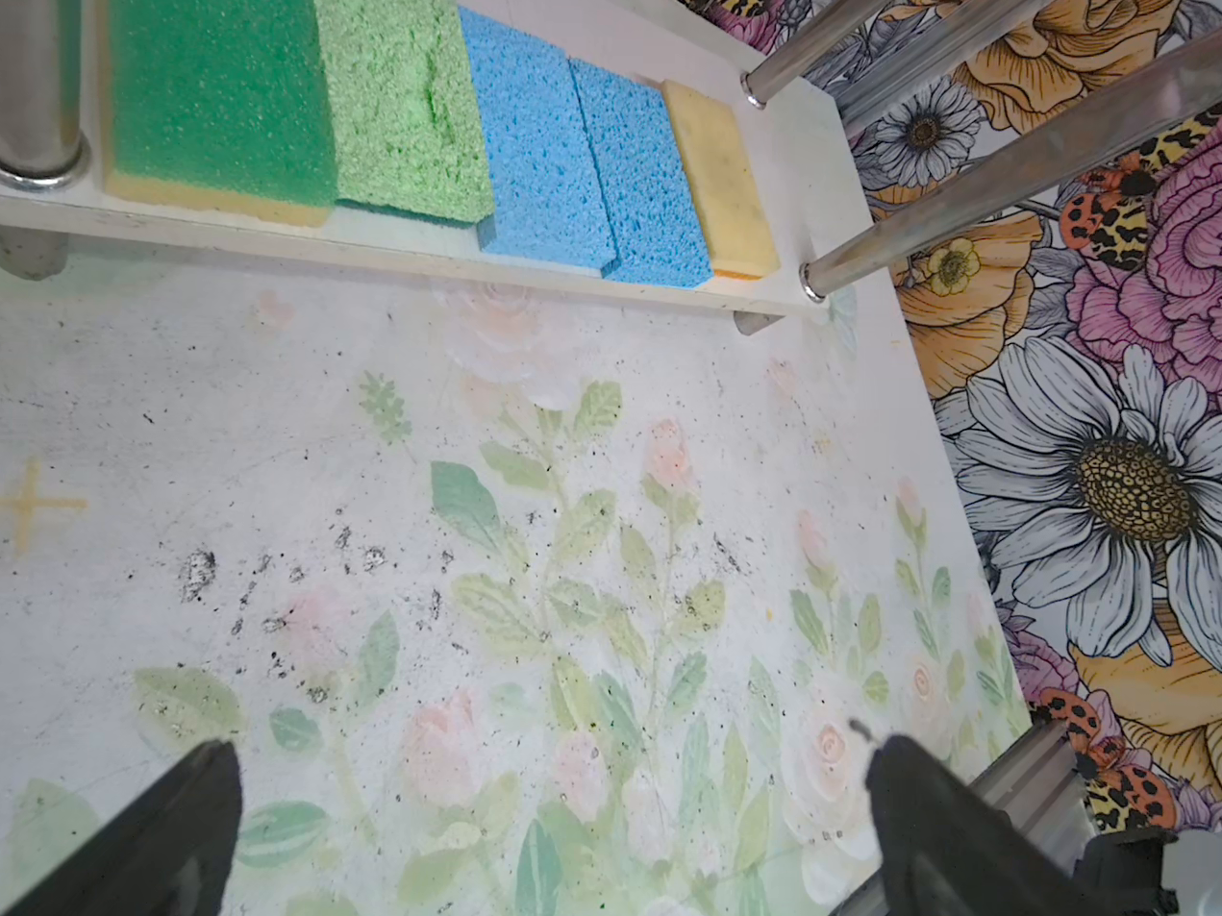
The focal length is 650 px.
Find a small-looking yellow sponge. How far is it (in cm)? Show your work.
Location: (707, 130)
Endpoints: (696, 92), (749, 277)
Span in pixels = sqrt((749 - 696)^2 + (277 - 92)^2) = 192 px
True span ≈ 11.9 cm
Distance from the camera = focal length * true span / span in pixels = 650 * 11.9 / 192 = 40.3 cm
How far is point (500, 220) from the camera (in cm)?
29.2
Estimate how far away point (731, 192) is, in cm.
41.2
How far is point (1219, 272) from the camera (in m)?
0.611
